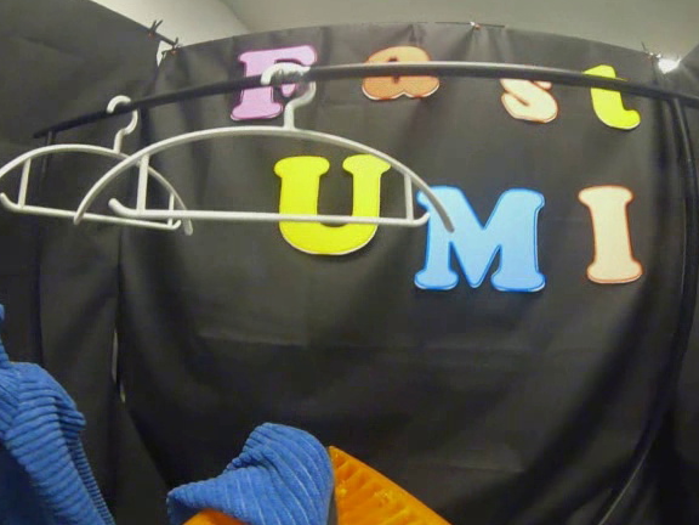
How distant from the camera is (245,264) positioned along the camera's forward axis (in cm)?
94.7

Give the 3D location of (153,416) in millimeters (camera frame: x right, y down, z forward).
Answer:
(-529, 478, 893)

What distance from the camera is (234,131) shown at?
1.072 feet

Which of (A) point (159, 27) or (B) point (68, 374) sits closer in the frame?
(B) point (68, 374)

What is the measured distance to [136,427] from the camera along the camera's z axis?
2.978 feet

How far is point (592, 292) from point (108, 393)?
129.4 cm

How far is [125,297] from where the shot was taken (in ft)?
3.156

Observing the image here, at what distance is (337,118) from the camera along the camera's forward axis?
1.035m

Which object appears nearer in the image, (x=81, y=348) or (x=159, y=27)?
(x=81, y=348)

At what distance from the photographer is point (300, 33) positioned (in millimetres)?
1097

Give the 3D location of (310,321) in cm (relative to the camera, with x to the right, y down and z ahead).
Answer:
(-9.1, 15.7, 90.1)

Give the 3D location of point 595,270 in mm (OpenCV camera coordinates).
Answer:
(621, 17, 842)

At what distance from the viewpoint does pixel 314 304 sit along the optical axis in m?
0.907

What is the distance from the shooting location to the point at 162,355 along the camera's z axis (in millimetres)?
916

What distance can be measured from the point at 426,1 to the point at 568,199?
2.357m

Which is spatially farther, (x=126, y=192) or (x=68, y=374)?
(x=126, y=192)

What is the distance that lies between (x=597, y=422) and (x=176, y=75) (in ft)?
5.816

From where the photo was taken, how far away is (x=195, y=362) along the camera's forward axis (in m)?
0.901

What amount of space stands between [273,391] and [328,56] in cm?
110.6

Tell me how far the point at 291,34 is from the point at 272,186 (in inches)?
25.08

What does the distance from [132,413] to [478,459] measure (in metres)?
0.946
